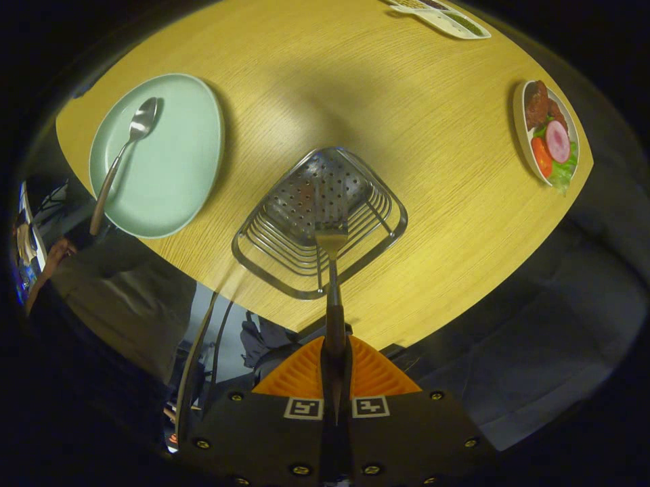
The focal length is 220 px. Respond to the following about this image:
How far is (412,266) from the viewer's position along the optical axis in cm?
27.0

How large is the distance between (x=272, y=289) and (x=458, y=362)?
626mm

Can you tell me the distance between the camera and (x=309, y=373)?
3.60 inches

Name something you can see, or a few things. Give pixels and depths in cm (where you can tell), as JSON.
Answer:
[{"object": "pale green plate", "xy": [184, 163], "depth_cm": 18.7}, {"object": "metal spoon", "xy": [119, 159]}, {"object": "metal fork", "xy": [331, 246], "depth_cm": 16.6}, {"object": "wire cutlery holder", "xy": [319, 220]}]

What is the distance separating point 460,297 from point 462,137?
0.278 metres

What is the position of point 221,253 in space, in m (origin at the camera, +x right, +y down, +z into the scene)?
(-0.128, 0.013, 0.254)

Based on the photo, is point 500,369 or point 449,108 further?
point 500,369

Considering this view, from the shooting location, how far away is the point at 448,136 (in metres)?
0.185

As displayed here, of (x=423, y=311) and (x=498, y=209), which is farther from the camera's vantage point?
(x=423, y=311)

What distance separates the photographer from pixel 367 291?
11.38 inches

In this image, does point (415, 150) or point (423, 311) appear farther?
point (423, 311)

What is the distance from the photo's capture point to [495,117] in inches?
6.42

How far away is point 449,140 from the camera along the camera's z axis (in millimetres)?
187

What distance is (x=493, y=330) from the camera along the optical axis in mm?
488

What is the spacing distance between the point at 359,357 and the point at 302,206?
0.167 meters

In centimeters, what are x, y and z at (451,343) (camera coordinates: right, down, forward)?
(35.6, 32.6, 49.5)

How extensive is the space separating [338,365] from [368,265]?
173 mm

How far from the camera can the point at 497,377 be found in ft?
1.278
